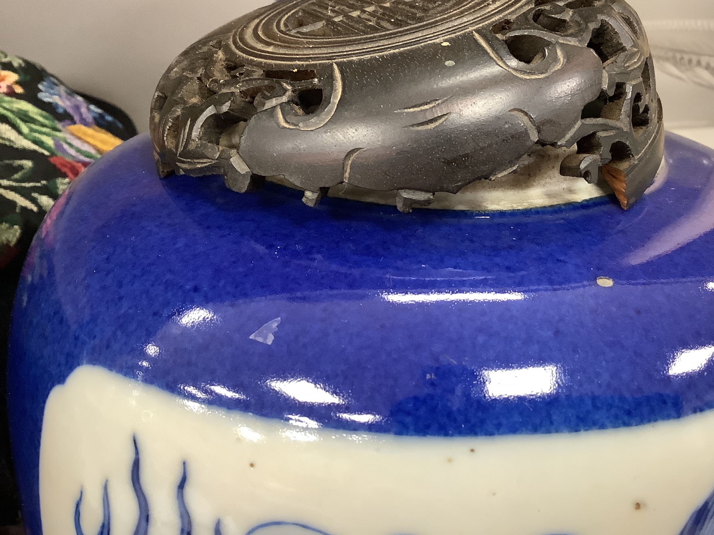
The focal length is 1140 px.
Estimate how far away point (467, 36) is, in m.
0.249
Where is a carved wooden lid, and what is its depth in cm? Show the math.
Position in the image: (419, 84)
Endpoints: (155, 105), (651, 68)
Span in the image = √((651 − 155)² + (105 − 68)²) = 497 px
Actual span ≈ 11.0 cm
Distance from the camera = focal length × actual span ÷ span in the image = 1140 × 11.0 ÷ 497 = 25.2 cm
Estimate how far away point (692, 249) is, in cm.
24.6
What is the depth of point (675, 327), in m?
0.231
